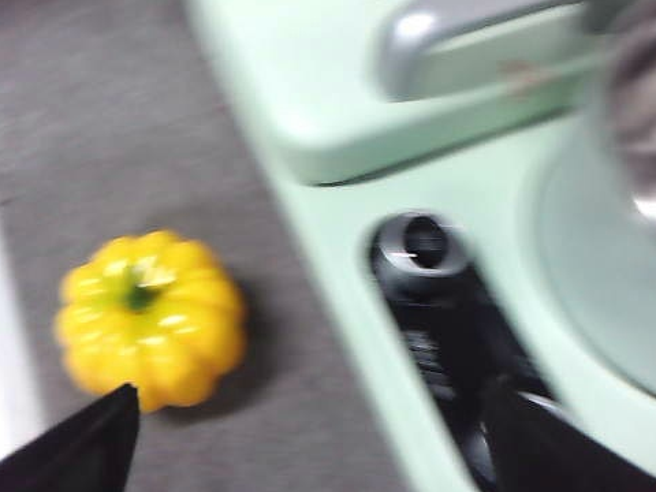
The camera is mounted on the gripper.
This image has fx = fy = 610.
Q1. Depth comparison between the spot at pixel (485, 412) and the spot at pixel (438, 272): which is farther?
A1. The spot at pixel (438, 272).

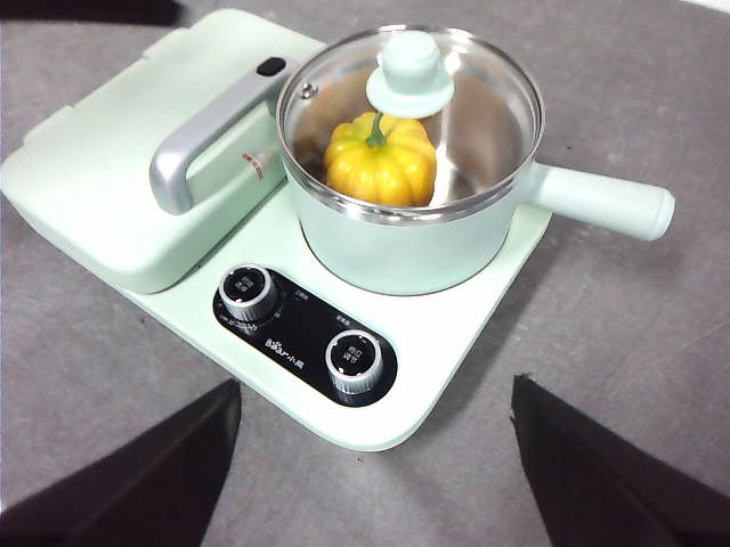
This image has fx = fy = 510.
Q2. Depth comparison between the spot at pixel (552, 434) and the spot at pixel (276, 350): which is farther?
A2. The spot at pixel (276, 350).

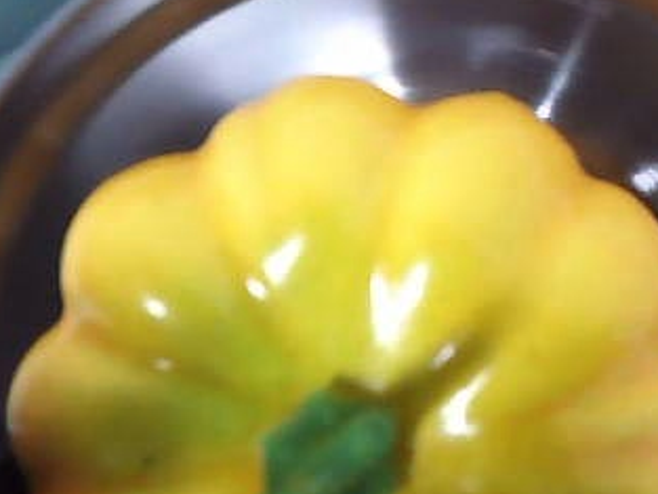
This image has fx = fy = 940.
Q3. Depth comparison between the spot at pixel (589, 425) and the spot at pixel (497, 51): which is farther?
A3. The spot at pixel (497, 51).

